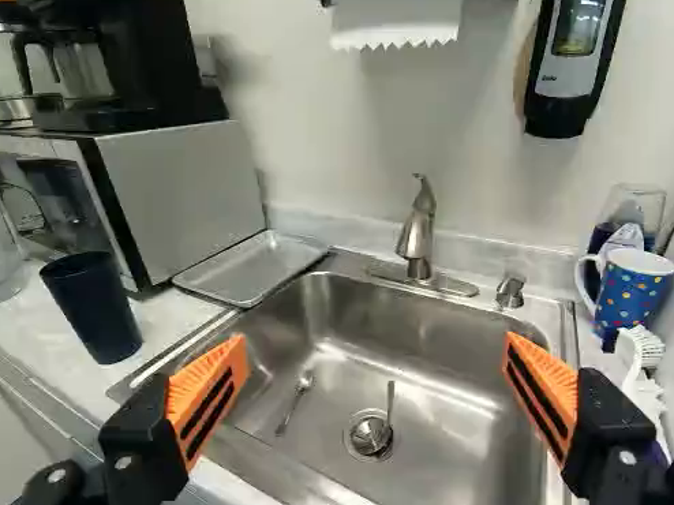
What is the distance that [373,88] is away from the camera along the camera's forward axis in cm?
69.8

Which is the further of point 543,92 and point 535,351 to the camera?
point 543,92

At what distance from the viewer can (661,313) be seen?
44.3 centimetres

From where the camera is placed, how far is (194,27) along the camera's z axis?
0.862 m

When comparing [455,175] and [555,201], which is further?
[455,175]

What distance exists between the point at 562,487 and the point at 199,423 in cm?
38.9

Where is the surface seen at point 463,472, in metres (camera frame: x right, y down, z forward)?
(0.219, 0.383, 0.519)

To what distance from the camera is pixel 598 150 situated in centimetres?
52.7

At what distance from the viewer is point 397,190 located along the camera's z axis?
76.4 centimetres

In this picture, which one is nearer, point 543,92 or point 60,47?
point 543,92

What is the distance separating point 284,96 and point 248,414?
28.38 inches

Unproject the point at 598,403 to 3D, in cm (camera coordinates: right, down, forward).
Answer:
(9.5, 5.5, 10.4)

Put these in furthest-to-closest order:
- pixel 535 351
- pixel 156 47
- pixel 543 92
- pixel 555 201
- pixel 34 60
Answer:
pixel 34 60 → pixel 156 47 → pixel 555 201 → pixel 543 92 → pixel 535 351

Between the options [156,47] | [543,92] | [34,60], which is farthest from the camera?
[34,60]

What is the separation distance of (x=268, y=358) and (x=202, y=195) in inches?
15.21

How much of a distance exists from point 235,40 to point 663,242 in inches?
38.90

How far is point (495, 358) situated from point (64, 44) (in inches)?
39.63

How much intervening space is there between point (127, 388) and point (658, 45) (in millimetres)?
938

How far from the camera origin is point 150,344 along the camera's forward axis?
583 millimetres

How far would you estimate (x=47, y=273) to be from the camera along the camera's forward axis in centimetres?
49.9

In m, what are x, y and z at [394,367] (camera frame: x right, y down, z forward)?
(0.135, 0.266, 0.721)

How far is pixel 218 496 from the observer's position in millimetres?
355

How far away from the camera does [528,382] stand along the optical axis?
13.8cm
